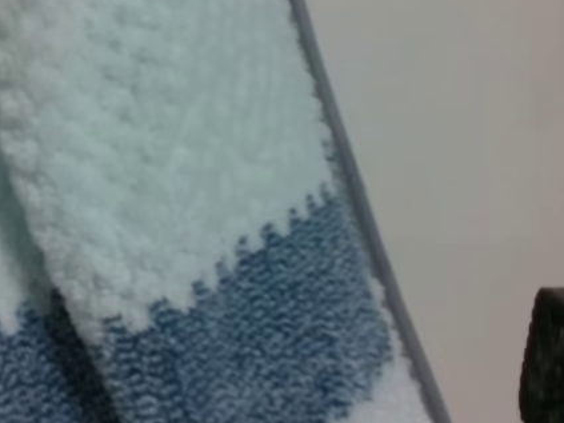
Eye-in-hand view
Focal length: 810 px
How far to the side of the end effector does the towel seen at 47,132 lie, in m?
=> 0.030m left.
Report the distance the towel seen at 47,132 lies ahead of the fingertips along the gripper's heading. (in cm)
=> 4.9cm.
